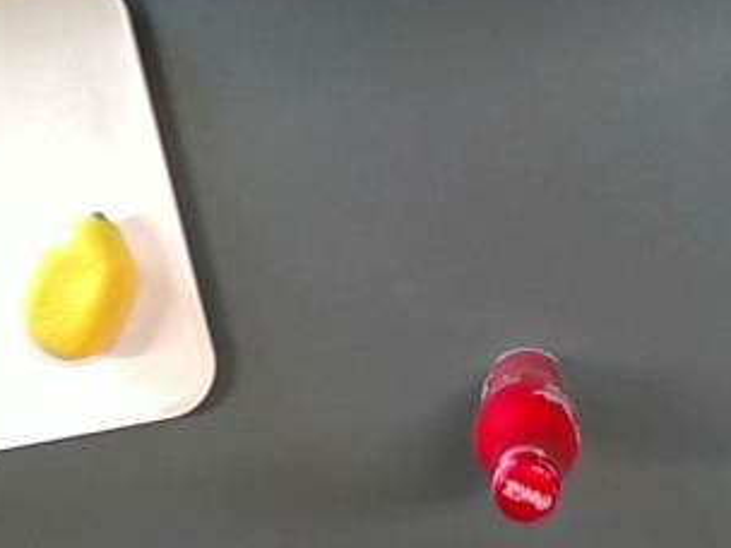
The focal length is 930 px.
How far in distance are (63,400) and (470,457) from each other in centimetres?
24.5

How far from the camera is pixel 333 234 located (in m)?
0.542

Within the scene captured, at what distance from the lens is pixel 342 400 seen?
550mm

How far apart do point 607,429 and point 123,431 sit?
28.9 cm

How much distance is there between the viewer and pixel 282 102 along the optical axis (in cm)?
54.0

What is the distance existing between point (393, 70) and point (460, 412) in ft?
0.651

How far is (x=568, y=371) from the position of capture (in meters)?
0.530

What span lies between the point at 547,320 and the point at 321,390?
0.139 meters

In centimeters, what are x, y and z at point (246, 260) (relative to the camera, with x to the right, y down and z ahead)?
(-6.7, -0.7, 55.1)

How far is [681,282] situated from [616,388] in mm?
72

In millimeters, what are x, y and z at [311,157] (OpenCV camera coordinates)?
(-29, -65, 540)

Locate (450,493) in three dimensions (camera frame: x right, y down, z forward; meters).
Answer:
(0.051, 0.132, 0.546)

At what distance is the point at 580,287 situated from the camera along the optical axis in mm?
524

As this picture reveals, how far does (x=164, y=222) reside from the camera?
0.553 m

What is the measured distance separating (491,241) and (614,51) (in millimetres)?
124

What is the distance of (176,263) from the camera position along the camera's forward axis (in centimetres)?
55.4

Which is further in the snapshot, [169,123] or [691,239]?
[169,123]

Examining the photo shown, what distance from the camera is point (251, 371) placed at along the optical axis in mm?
556

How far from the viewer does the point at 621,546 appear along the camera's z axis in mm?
534

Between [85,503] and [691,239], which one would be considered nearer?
[691,239]

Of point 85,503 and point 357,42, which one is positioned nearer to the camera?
point 357,42
